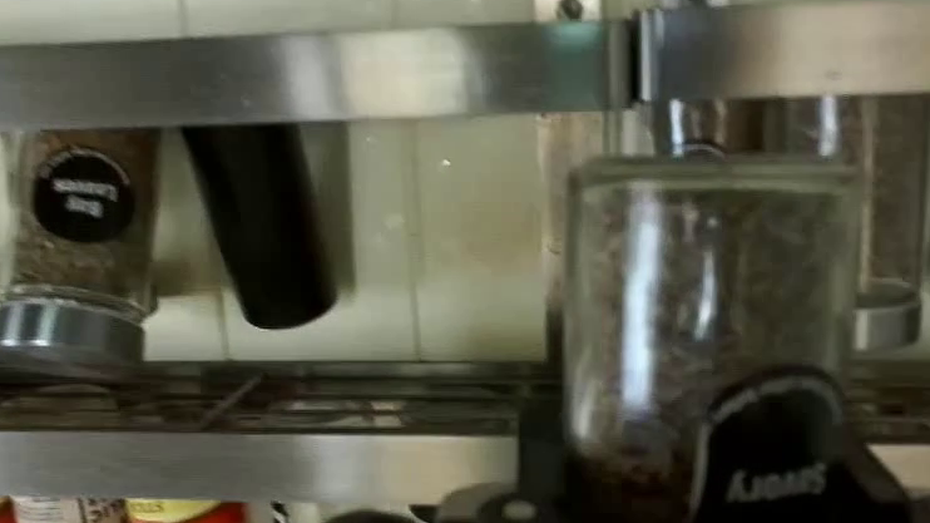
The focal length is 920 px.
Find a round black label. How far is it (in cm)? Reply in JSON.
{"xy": [80, 181], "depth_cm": 27.9}
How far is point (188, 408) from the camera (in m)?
0.355
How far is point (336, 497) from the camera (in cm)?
30.5
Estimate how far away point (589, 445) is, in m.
0.139
